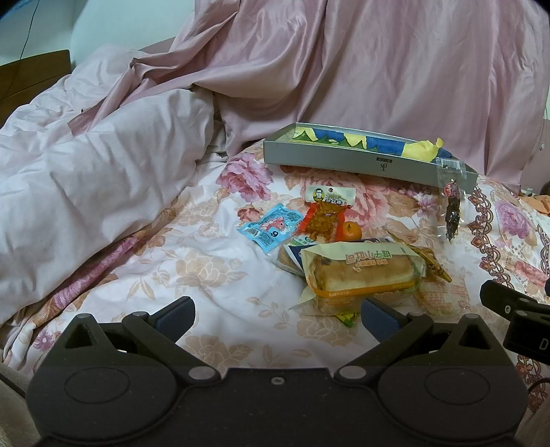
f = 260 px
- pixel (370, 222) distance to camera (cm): 38
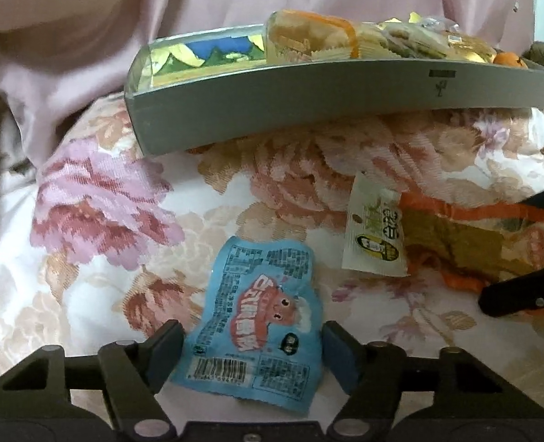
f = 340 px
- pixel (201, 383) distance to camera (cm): 13
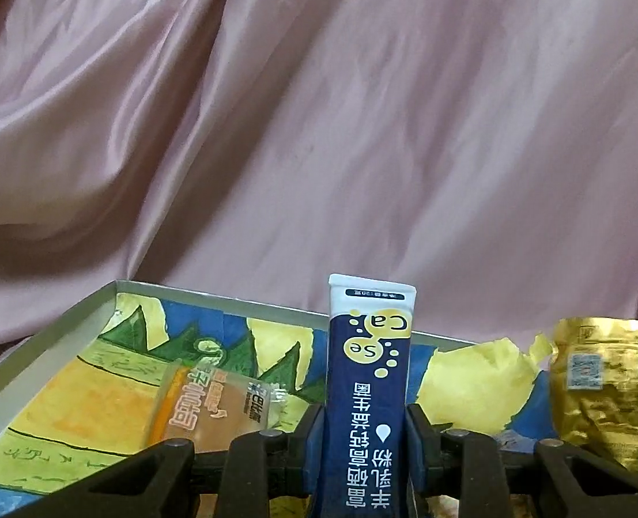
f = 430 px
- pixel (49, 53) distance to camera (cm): 29
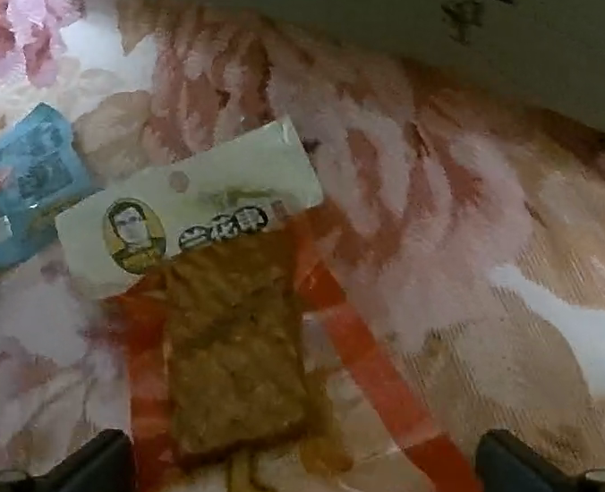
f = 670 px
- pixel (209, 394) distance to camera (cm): 16
